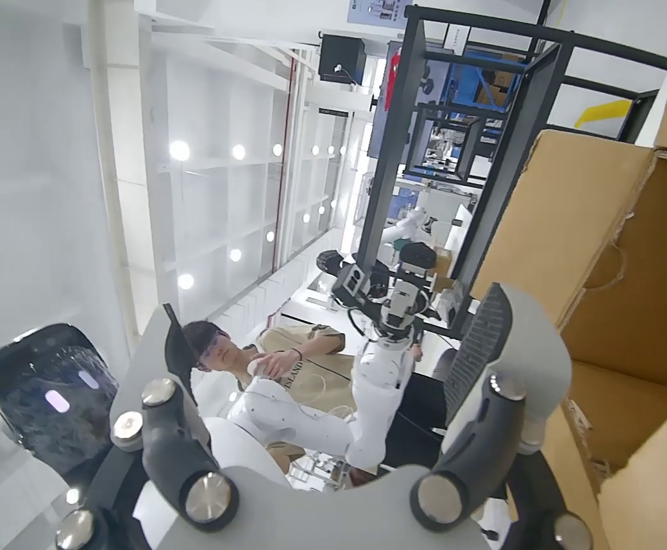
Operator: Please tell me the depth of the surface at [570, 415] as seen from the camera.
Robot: 10.5 inches
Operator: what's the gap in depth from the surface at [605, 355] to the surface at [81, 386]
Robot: 4.4 inches
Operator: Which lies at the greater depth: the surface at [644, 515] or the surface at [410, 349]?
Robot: The surface at [410, 349]
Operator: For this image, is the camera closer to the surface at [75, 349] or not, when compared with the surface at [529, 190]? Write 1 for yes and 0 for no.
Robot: 0
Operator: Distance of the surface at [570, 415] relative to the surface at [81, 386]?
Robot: 24.2 inches
